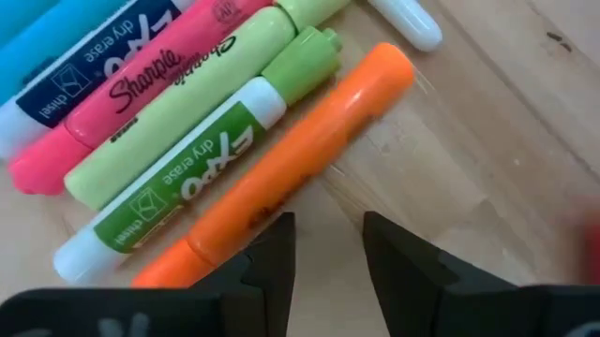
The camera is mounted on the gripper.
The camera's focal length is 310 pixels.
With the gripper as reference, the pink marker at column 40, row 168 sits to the left.
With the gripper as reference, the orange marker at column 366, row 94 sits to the right.
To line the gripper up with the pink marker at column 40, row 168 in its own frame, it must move 0.7 inches up.
